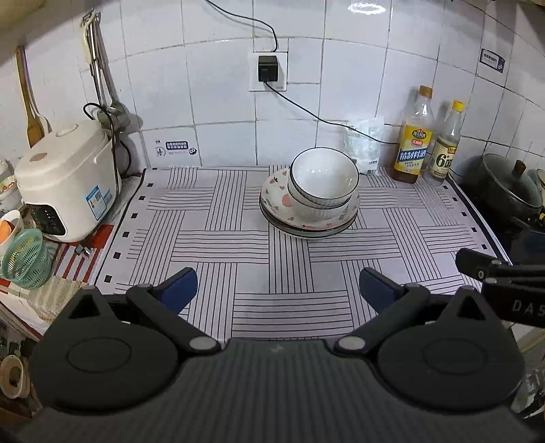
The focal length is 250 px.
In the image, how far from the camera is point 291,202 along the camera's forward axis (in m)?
0.50

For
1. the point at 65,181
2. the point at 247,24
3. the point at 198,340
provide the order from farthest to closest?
1. the point at 247,24
2. the point at 65,181
3. the point at 198,340

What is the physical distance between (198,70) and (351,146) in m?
0.40

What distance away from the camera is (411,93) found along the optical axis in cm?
52.8

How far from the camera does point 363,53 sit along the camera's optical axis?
0.47 m

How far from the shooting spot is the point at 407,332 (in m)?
0.06

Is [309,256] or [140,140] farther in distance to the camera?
[140,140]

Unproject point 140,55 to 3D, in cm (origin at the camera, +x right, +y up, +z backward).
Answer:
(-30.6, 35.6, -43.8)

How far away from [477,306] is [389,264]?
0.40 meters

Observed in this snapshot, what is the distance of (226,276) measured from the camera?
1.372 ft

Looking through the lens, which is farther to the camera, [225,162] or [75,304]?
[225,162]

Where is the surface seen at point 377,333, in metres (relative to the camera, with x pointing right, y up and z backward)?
(0.030, -0.035, -0.065)

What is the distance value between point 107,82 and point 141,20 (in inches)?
6.91

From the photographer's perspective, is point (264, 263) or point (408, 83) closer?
point (264, 263)

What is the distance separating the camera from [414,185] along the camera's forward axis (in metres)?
0.62

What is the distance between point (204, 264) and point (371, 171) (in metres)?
0.46

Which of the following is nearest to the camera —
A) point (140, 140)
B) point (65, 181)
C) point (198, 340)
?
point (198, 340)

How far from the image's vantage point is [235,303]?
15.02 inches

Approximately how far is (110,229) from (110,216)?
0.05 meters

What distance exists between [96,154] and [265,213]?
38.2cm

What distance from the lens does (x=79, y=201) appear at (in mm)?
403

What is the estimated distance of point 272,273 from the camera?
1.392 ft

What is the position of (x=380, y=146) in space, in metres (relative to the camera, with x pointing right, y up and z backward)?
(0.267, 0.169, -0.591)
